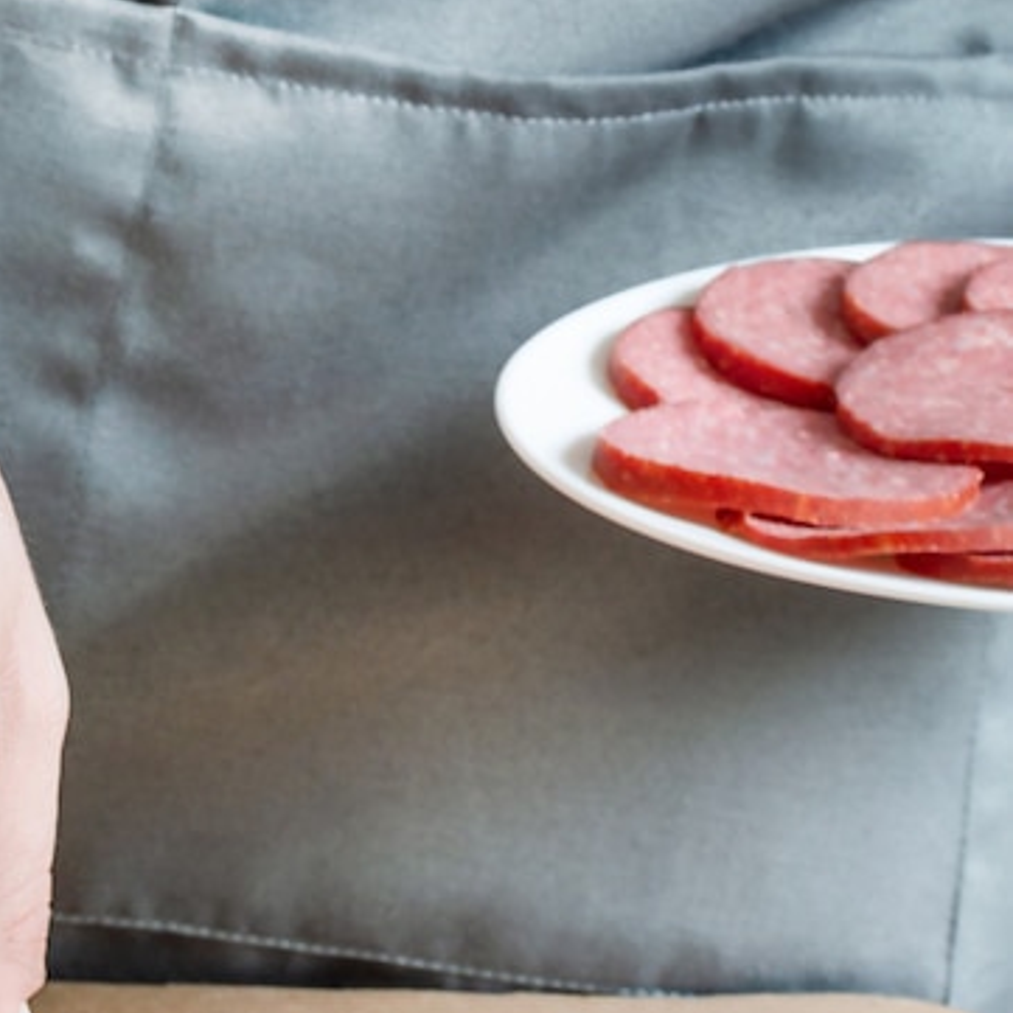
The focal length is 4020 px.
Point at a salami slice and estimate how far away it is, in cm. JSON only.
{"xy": [770, 467], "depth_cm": 77.7}
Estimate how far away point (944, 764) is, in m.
0.873
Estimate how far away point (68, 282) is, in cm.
83.3
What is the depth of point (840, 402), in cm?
80.6
